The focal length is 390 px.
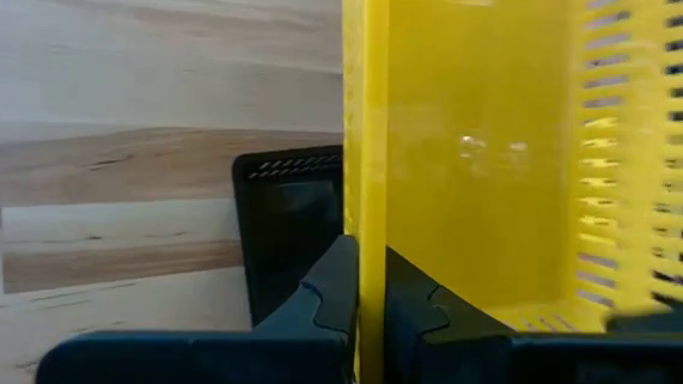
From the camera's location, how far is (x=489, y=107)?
182 mm

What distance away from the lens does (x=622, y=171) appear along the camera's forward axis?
0.184 m

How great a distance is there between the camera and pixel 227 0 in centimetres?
24.5

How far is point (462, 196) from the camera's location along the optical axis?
0.181 m

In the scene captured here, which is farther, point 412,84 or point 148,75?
point 148,75

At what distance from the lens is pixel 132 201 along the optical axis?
0.217 m

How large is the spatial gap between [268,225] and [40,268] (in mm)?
126

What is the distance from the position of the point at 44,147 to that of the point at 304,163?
148 mm

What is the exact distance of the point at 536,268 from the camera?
195 millimetres

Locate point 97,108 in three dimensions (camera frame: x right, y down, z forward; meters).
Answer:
(-0.136, -0.047, 0.210)

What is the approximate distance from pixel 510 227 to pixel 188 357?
18.3cm

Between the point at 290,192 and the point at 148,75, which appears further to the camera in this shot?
the point at 290,192

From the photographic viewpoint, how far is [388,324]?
7.5cm

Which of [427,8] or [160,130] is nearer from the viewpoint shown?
[427,8]

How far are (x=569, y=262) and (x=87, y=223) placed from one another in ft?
0.841

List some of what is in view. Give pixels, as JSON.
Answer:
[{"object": "yellow mesh basket", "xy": [470, 148]}]

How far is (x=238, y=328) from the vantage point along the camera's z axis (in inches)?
9.66

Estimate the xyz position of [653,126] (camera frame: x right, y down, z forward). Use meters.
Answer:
(0.138, -0.029, 0.174)
